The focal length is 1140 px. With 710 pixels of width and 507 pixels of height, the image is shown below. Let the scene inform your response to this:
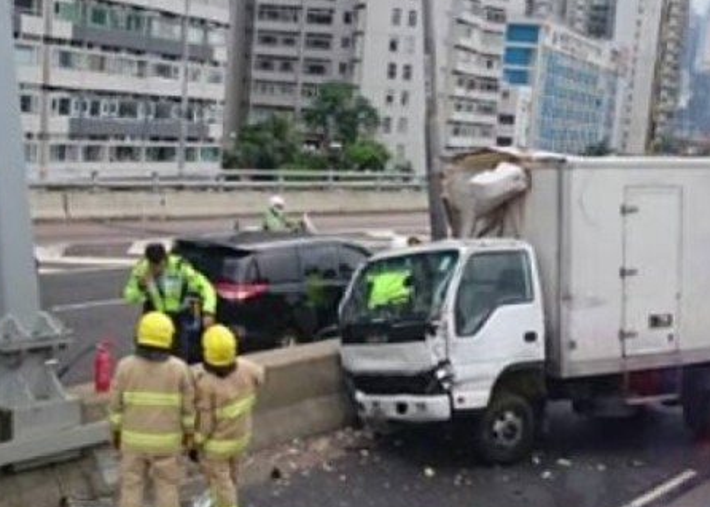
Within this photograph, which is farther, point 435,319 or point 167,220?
point 167,220

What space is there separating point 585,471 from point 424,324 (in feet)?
6.53

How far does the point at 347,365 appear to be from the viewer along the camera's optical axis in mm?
10337

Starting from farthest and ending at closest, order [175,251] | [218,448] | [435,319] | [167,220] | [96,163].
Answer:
[96,163] → [167,220] → [175,251] → [435,319] → [218,448]

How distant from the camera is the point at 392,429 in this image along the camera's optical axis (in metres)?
11.0

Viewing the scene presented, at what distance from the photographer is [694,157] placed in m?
12.1

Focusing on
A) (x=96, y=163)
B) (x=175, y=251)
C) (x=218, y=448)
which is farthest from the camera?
(x=96, y=163)

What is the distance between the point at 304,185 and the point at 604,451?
1121 inches

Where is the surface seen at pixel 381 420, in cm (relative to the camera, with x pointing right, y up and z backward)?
(23, -149, -1019)

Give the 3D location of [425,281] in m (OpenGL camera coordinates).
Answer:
(0.62, -0.24, -9.97)

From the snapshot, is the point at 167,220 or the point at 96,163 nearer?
the point at 167,220

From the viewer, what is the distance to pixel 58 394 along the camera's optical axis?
320 inches

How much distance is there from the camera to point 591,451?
10.7 metres

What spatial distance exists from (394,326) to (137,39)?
2813 inches

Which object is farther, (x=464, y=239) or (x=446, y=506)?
(x=464, y=239)

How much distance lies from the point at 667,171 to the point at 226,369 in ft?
16.8

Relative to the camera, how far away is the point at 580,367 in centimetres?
1032

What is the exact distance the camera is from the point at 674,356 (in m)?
10.8

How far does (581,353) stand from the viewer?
10.3 m

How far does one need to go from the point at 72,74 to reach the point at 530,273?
65.2 m

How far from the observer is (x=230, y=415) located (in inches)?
304

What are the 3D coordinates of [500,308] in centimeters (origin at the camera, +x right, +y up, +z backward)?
(127, -48, -992)

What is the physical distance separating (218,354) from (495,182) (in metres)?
3.90
